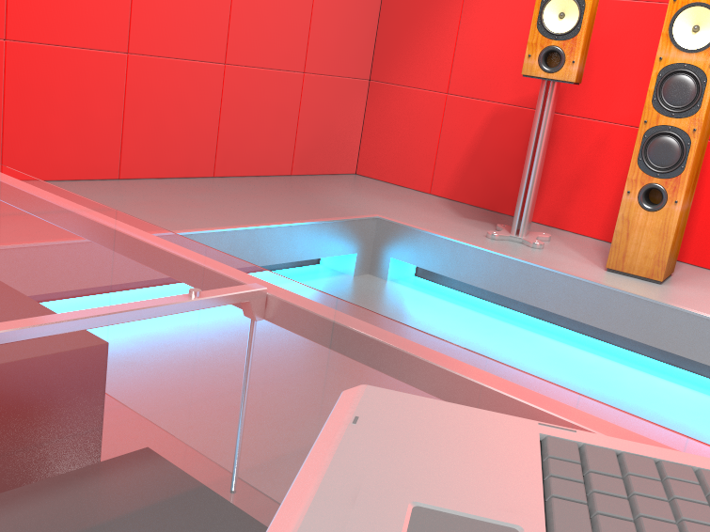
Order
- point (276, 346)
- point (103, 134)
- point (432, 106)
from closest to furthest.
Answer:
point (276, 346) → point (103, 134) → point (432, 106)

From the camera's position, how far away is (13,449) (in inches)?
15.3

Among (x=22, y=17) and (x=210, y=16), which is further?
(x=210, y=16)

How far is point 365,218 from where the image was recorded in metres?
3.39

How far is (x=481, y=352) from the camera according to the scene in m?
2.76

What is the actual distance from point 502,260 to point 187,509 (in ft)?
9.21

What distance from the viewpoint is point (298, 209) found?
3.36 metres

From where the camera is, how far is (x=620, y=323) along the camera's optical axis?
2.82m

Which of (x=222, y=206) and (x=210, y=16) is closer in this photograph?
(x=222, y=206)

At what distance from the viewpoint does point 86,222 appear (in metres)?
0.83

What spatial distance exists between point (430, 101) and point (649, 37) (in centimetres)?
111

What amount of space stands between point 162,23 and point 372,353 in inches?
121

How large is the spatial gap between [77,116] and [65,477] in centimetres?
303

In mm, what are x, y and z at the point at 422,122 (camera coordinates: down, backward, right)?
(-721, -4222, 341)

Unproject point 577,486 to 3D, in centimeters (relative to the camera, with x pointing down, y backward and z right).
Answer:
(11, -40, 11)

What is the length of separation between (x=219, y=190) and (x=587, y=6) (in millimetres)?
1606

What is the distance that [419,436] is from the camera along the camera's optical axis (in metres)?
0.42

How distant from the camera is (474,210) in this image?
13.0ft

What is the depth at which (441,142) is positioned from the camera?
4.16 meters

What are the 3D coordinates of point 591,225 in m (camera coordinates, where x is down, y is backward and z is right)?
(-0.18, -3.69, 1.04)

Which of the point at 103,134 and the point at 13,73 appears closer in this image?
the point at 13,73

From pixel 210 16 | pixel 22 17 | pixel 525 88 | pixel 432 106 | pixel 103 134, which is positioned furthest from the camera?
pixel 432 106

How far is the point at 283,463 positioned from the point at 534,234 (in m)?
3.15
